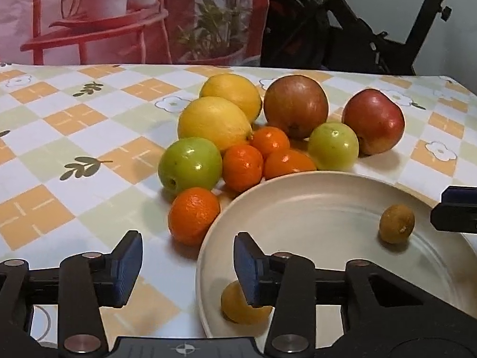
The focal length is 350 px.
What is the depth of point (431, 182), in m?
0.29
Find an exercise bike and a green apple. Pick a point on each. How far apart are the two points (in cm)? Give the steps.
Exercise bike: at (301, 38), depth ≈ 133.9 cm
Green apple: at (191, 162), depth ≈ 25.2 cm
Gap in the image plane ≈ 67.6 cm
Depth gap = 133.9 − 25.2 = 108.7 cm
Distance = √(gap in the image plane² + depth gap²) = √(67.6² + 108.7²) = 128.0 cm
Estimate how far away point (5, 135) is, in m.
0.35
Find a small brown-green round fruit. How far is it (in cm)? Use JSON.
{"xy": [396, 224], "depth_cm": 21.3}
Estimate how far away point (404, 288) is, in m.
0.07
